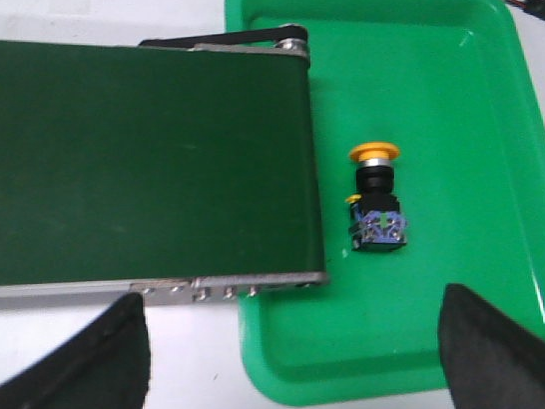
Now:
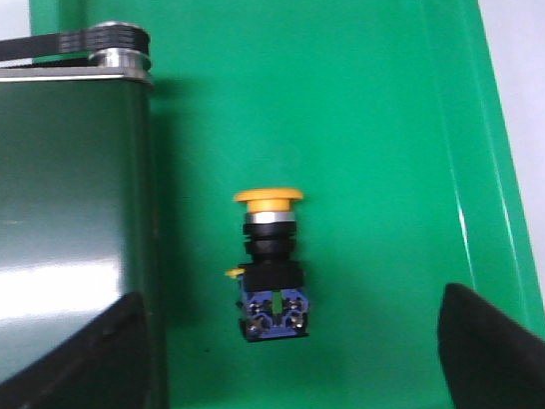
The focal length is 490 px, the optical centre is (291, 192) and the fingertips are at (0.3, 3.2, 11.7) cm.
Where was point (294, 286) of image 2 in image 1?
[395, 209]
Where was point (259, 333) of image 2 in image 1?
[371, 240]
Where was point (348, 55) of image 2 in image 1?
[425, 70]
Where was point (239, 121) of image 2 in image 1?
[353, 107]
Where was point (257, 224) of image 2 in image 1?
[367, 167]
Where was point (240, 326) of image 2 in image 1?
[354, 241]
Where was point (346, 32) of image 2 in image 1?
[423, 55]
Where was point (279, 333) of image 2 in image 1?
[386, 240]
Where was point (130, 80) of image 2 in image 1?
[299, 57]
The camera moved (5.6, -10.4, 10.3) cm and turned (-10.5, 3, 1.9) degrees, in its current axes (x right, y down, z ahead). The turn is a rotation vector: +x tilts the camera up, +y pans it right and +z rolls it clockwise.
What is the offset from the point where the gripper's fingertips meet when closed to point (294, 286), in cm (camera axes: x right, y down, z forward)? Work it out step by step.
Same point in image 1: (395, 209)
Lens distortion: small
Corrected for the turn = (395, 209) rotated by (10.5, -3, -1.9) degrees = (368, 116)
Parallax in y = 116 - 286 = -170 px
Pixels from centre = 116 - 192 = -76 px
Depth = (focal length * move down - pixels from centre * move ahead) / parallax = (490 * (-10.4) - (-76) * 10.3) / (-170) = (-5096 - (-782.8)) / (-170) = -4313.2 / (-170) = 25.4 cm
Right of the camera = (x - centre x) * depth / focal length = (294 - 291) * 25.4 / 490 = 0.2 cm
Down from the camera = (y - centre y) * depth / focal length = (286 - 192) * 25.4 / 490 = 4.9 cm
Offset = (right, down, depth) - fingertips = (0.2, 4.9, 25.4) - (0.3, 3.2, 11.7) = (-0.1, 1.7, 13.7) cm
Between the fingers? no
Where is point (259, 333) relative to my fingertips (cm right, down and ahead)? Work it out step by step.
Same point in image 1: (371, 240)
Lens distortion: small
Corrected for the turn = (371, 240) rotated by (10.5, -3, -1.9) degrees = (345, 148)
Parallax in y = 148 - 333 = -185 px
Pixels from centre = 148 - 192 = -44 px
Depth = (focal length * move down - pixels from centre * move ahead) / parallax = (490 * (-10.4) - (-44) * 10.3) / (-185) = (-5096 - (-453.2)) / (-185) = -4642.8 / (-185) = 25.1 cm
Right of the camera = (x - centre x) * depth / focal length = (259 - 291) * 25.1 / 490 = -1.6 cm
Down from the camera = (y - centre y) * depth / focal length = (333 - 192) * 25.1 / 490 = 7.2 cm
Offset = (right, down, depth) - fingertips = (-1.6, 7.2, 25.1) - (0.3, 3.2, 11.7) = (-1.9, 4.0, 13.4) cm
Between the fingers? no
